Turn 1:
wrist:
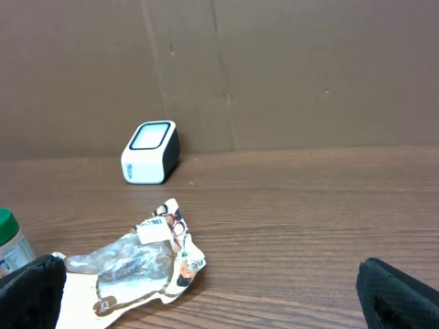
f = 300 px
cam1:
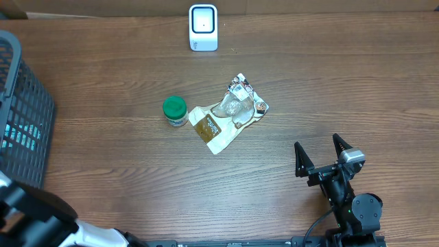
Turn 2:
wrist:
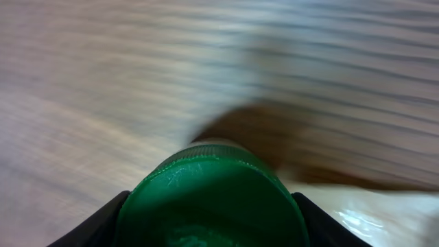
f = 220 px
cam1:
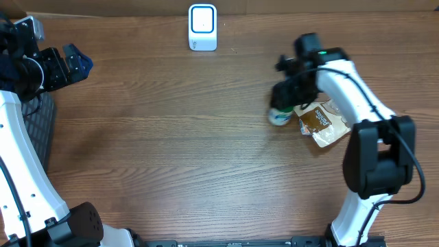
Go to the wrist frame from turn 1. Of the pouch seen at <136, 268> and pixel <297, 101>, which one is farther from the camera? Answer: pixel <297, 101>
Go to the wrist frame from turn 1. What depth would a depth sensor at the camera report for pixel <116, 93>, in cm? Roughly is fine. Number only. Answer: 68
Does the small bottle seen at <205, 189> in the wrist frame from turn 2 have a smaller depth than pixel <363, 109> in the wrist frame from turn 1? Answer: yes
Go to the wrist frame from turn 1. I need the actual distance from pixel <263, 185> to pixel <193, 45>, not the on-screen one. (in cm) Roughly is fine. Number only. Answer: 31
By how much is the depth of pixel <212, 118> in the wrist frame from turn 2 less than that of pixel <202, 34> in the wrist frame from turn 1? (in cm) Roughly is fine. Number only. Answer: 41
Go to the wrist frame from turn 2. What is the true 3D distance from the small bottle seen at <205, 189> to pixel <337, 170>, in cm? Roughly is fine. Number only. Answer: 11
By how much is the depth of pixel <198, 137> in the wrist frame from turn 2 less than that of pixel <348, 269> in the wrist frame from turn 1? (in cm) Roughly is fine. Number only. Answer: 16
